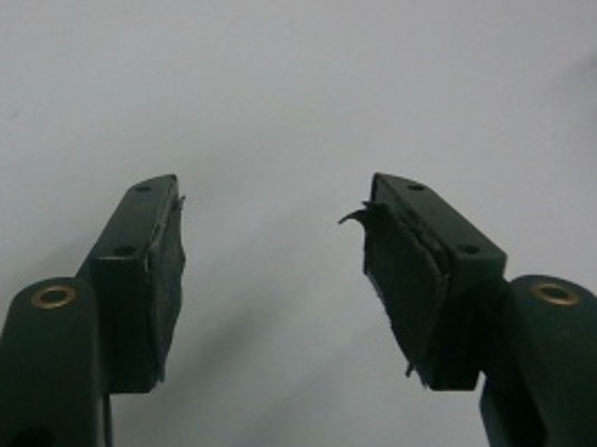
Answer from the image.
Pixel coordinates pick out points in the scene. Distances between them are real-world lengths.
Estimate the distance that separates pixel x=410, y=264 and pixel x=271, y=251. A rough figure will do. 0.06 meters
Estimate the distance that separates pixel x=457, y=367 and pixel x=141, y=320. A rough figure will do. 0.05 meters
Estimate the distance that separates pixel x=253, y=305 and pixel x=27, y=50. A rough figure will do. 0.12 meters
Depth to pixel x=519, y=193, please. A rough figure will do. 0.18 meters
